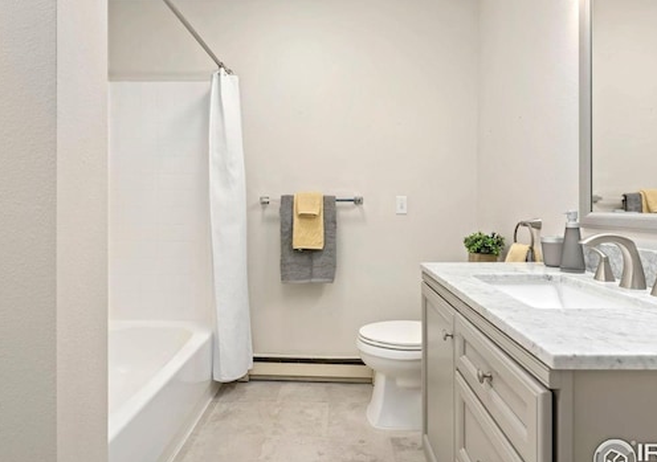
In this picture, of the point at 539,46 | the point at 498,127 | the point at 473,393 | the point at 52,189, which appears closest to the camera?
the point at 52,189

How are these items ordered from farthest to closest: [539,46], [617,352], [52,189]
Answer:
[539,46] > [52,189] > [617,352]

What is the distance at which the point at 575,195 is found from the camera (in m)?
1.65

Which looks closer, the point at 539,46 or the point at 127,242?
the point at 539,46

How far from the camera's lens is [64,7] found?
863 mm

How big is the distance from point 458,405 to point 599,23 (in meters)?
1.31

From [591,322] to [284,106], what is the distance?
7.07ft

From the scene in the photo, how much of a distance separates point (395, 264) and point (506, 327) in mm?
1855

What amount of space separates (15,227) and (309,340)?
203cm

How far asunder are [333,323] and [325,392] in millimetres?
389

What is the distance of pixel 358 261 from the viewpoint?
270cm

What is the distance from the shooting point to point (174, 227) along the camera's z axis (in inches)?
102

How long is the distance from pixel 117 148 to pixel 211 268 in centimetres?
87

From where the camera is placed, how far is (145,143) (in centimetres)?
258

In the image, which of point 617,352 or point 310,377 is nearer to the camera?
point 617,352

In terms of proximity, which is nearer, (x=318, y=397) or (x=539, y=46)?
(x=539, y=46)

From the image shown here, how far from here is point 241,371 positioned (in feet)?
8.11

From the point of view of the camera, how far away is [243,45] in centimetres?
266

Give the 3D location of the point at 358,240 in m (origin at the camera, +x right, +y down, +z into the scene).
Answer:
(0.18, 0.05, 2.70)

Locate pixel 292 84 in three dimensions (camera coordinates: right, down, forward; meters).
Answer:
(-0.21, -0.86, 2.65)

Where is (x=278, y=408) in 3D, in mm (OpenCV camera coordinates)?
(-253, 907, 2340)

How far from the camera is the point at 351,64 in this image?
8.68ft

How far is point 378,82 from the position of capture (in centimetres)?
265
